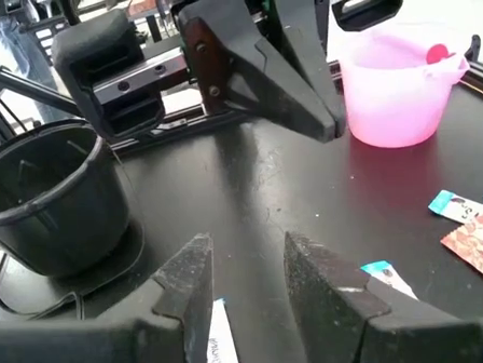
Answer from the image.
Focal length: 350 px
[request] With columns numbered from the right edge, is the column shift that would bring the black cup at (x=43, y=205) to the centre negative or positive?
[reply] Negative.
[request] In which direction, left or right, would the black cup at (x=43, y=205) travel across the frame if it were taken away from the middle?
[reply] Left.
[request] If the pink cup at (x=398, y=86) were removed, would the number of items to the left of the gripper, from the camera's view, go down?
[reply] No.
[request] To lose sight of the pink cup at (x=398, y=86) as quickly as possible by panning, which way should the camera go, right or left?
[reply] Left.
